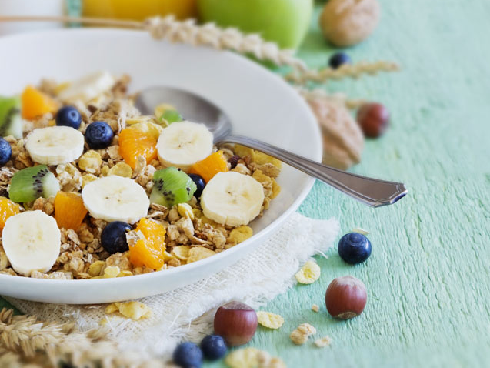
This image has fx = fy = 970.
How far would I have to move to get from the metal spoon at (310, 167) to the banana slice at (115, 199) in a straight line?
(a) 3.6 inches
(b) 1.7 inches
(a) 3.6 inches
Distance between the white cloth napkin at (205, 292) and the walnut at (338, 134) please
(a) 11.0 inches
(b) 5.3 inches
(b) 5.3 inches
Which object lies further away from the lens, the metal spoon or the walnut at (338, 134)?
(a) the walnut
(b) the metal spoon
(a) the walnut
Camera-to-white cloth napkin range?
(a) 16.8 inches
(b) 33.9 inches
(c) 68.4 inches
(a) 16.8 inches
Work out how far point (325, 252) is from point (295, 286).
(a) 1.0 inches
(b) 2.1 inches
(a) 1.0 inches
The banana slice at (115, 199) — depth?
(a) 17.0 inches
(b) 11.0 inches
(a) 17.0 inches
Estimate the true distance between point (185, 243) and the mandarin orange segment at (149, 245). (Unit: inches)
0.7 inches
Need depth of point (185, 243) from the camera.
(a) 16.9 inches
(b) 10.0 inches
(a) 16.9 inches
